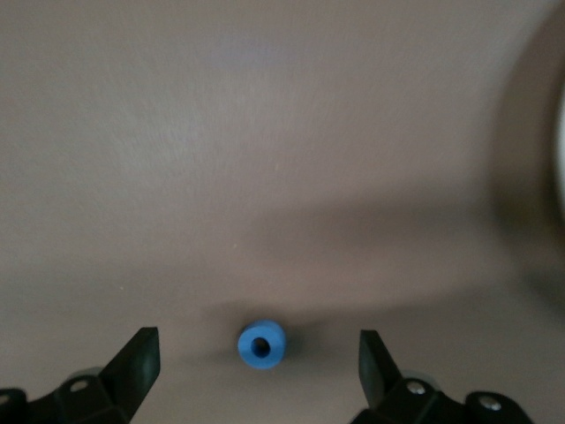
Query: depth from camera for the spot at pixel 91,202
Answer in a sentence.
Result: The camera is separated from the spot at pixel 91,202 by 19.1 cm.
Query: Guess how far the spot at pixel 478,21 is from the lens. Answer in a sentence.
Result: The range from the camera to the spot at pixel 478,21 is 15.6 cm.
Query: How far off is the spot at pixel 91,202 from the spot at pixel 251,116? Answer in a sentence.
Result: Measured in 3D, the distance from the spot at pixel 251,116 to the spot at pixel 91,202 is 10.3 cm.
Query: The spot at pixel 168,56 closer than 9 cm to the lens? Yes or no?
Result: No
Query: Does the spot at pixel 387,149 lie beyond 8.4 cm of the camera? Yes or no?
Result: Yes
